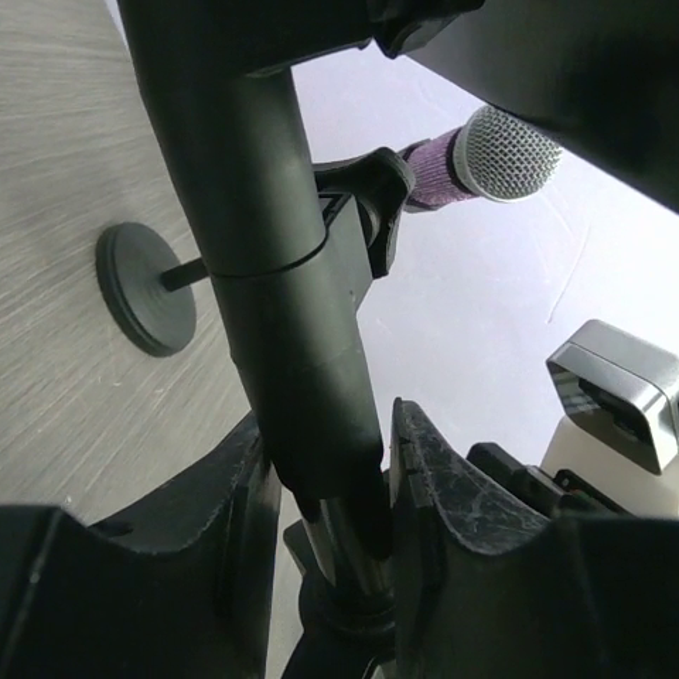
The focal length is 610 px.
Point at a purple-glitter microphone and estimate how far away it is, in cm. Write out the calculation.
Pixel: (490, 161)
Edge pixels: (476, 111), (485, 197)
Span in the image = sqrt((485 - 476)^2 + (197 - 111)^2) = 86 px
Physical span: about 4.2 cm
Depth = focal length * physical span / span in the image = 610 * 4.2 / 86 = 29.8 cm
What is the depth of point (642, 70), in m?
0.072
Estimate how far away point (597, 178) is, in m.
0.621
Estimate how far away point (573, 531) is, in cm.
3.3
